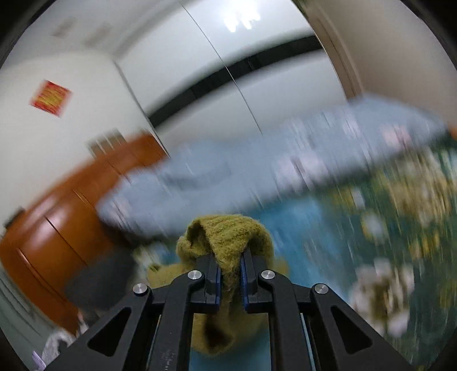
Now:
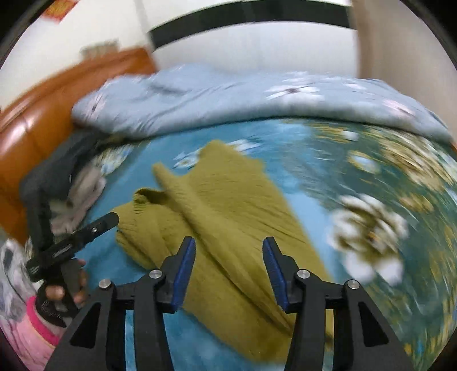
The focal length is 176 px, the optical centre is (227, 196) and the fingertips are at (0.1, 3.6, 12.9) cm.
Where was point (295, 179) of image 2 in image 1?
[316, 266]
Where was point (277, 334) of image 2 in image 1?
out of view
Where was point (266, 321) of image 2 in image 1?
out of view
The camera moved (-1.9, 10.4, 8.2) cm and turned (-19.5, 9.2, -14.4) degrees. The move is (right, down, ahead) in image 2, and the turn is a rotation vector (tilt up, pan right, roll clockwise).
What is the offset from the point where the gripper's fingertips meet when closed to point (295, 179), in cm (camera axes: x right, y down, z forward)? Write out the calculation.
In image 1: (316, 266)
Lens distortion: too large to triangulate
Depth by eye ≈ 32.4 cm
Right of the camera ≈ 13.2 cm
Down from the camera ≈ -3.2 cm
From the fingertips = (right, down, depth) − fingertips = (13.2, -3.2, 32.4) − (0.1, 3.6, 12.9) = (13.1, -6.8, 19.5) cm
If I closed now, would that point be between the fingertips? no
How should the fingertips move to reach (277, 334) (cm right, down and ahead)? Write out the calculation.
In image 1: out of view, so can't triangulate
Depth by eye ≈ 12.8 cm
Right of the camera ≈ 4.9 cm
Down from the camera ≈ 13.6 cm
From the fingertips = (right, down, depth) − fingertips = (4.9, 13.6, 12.8) − (0.1, 3.6, 12.9) = (4.8, 10.0, -0.1) cm
If I closed now, would that point be between the fingertips? no
